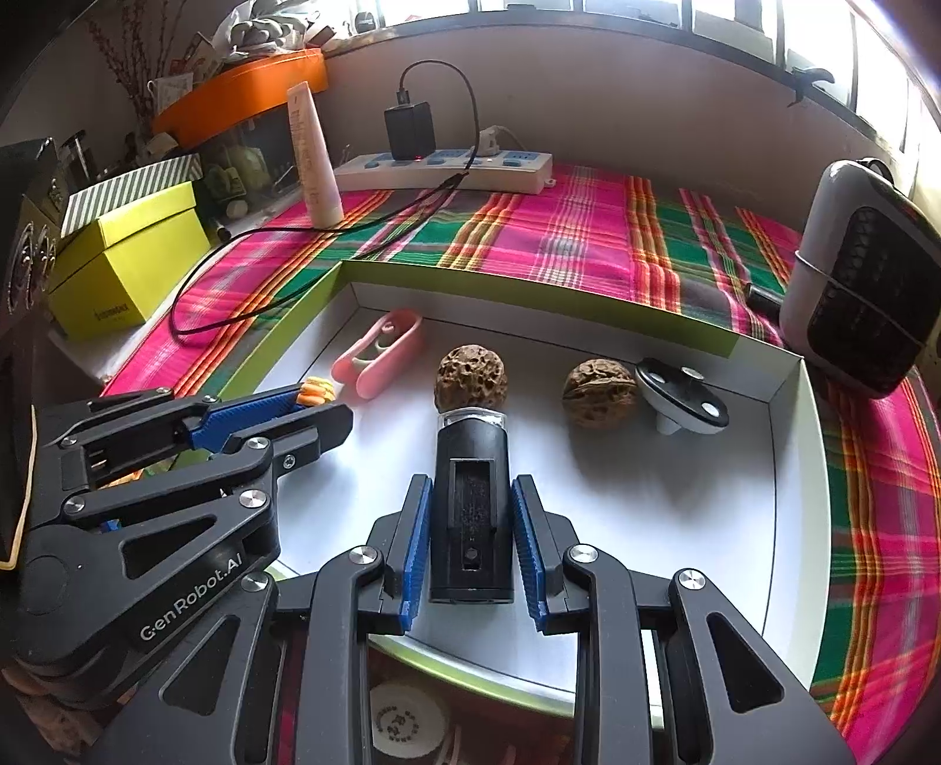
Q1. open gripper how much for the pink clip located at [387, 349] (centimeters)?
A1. Approximately 2.4 cm.

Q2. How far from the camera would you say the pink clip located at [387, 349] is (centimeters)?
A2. Looks like 16.5 cm.

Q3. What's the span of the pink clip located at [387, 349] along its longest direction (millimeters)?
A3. Approximately 46 mm.

